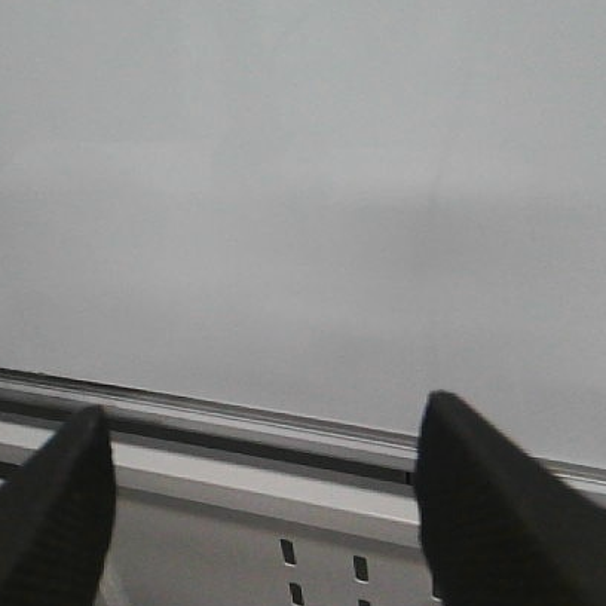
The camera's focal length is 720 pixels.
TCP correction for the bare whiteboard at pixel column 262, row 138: left: 0cm / up: 2cm
